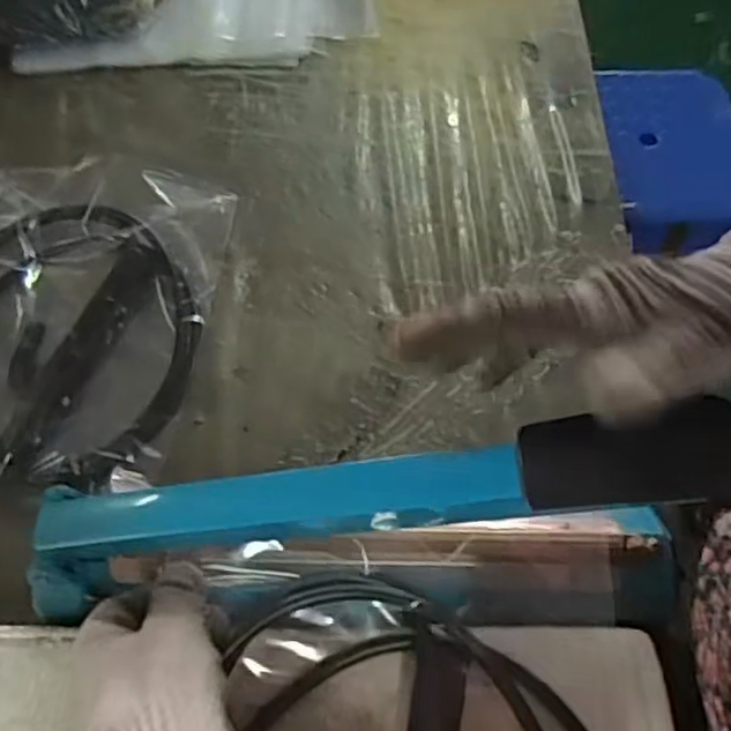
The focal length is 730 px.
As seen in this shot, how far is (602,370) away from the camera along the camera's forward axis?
0.262 meters

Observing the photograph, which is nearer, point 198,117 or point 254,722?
point 254,722

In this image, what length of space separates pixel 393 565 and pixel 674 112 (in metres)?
0.884

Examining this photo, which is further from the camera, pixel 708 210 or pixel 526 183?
pixel 708 210

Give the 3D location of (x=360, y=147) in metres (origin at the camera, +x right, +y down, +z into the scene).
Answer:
(-0.005, -0.212, 0.703)

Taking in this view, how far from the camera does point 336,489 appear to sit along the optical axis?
349 mm

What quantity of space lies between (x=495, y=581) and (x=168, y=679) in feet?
0.641

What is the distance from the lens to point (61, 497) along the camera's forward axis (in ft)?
1.348

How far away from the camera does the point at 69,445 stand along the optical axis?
52.5 centimetres

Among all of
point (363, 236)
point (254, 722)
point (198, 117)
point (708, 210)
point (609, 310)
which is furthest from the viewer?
point (708, 210)

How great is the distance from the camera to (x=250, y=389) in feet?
1.875

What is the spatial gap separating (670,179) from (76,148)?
2.464 ft

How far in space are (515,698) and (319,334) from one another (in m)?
0.306

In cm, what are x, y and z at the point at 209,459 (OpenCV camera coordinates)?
(-11.6, 6.9, 54.0)

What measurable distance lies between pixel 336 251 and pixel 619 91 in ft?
2.137

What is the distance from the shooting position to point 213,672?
0.331m

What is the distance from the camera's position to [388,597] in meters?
0.414

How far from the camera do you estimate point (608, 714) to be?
420 millimetres

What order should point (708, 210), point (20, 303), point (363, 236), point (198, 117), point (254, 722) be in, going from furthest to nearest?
point (708, 210) → point (198, 117) → point (363, 236) → point (20, 303) → point (254, 722)

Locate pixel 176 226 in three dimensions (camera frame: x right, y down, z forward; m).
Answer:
(-0.164, -0.120, 0.625)

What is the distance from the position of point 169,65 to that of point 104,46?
0.224 ft

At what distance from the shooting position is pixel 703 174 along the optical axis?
989 millimetres

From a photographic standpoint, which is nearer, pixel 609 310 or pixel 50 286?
pixel 609 310
